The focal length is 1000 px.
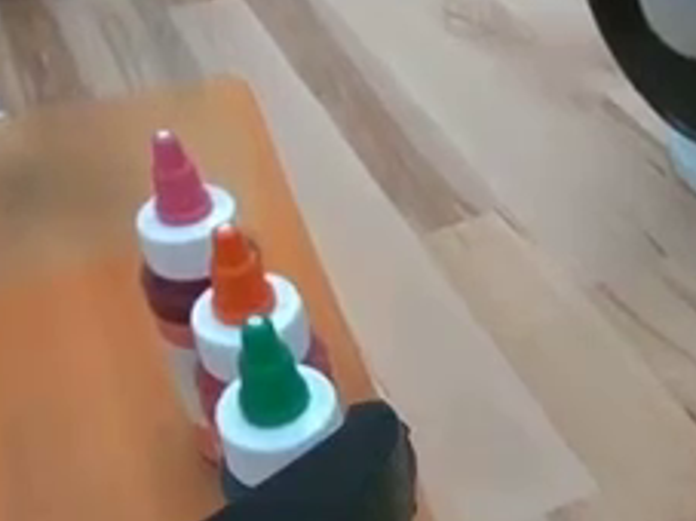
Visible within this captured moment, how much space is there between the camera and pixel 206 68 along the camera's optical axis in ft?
1.843

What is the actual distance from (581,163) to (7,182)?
239 millimetres

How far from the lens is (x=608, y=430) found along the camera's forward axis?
0.334 m

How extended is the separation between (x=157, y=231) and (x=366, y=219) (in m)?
0.165

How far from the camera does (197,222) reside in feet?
0.941

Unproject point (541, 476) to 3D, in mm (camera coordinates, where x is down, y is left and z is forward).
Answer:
(72, -64, 324)

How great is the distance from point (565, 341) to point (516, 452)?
56 mm

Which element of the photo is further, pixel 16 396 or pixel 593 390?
pixel 16 396

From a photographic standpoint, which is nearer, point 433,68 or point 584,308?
point 584,308

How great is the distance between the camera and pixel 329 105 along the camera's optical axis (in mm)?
518

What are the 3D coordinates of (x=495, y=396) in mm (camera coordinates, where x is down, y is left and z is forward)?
(49, -53, 353)

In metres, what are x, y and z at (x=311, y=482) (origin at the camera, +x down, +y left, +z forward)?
(0.019, 0.003, 0.087)

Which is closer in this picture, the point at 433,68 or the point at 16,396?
the point at 16,396

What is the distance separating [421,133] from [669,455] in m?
0.221

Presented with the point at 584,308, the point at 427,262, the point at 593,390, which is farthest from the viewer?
the point at 427,262

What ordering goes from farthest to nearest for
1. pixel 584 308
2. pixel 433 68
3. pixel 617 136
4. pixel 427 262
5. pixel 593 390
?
pixel 433 68, pixel 617 136, pixel 427 262, pixel 584 308, pixel 593 390

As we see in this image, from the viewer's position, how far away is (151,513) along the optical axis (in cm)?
33.6

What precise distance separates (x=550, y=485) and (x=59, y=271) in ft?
0.743

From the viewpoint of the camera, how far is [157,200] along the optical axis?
11.27 inches

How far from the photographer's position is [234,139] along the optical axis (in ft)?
1.325

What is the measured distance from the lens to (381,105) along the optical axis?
0.513 meters

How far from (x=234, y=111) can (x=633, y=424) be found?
7.57 inches

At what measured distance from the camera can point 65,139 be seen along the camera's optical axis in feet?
1.329
